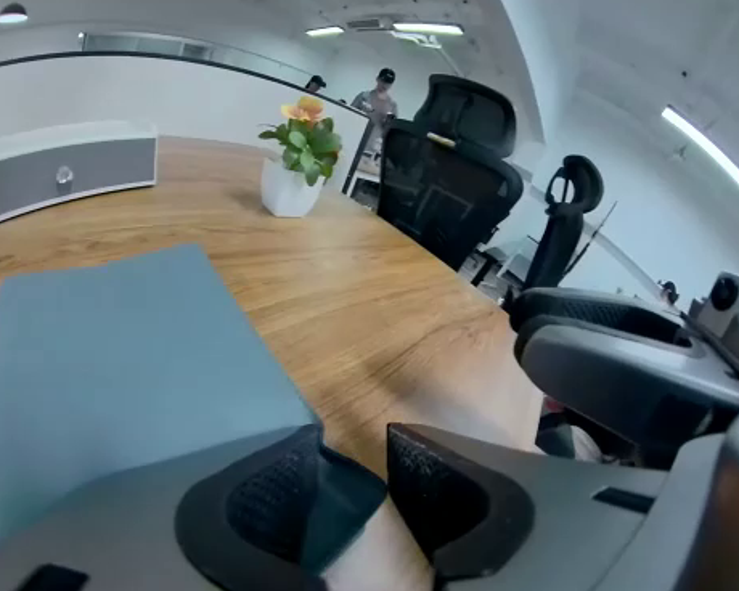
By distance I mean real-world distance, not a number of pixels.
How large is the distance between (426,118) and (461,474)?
901 millimetres

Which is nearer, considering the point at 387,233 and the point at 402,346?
the point at 402,346

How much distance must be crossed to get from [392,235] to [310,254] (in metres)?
0.229

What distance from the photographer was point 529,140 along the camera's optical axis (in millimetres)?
3153

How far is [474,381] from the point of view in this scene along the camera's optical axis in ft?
0.707

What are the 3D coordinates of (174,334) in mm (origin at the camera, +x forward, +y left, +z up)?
(117, 115, -22)

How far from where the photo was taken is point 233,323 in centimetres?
14.3

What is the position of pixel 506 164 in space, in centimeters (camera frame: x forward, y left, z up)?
(59.6, -38.5, 36.7)

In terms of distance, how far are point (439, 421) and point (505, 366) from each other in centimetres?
14.8

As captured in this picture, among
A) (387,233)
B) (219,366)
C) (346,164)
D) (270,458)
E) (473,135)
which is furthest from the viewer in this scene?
(346,164)

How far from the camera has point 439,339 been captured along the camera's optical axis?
0.246 m

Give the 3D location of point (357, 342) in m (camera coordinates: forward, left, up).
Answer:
(0.192, 0.009, -0.038)

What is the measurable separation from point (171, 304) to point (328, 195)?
0.451 meters

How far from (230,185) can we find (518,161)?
14.587 ft

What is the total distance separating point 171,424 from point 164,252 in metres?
0.146

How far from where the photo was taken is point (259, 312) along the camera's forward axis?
0.171 metres

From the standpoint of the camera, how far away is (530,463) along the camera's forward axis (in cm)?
5.1

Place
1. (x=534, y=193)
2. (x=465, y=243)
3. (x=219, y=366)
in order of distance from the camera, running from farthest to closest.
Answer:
(x=534, y=193) → (x=465, y=243) → (x=219, y=366)

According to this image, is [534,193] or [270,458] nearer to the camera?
[270,458]

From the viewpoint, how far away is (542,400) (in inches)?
9.49

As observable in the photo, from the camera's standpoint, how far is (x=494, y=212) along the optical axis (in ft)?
2.230

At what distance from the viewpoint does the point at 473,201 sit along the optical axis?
0.699 meters
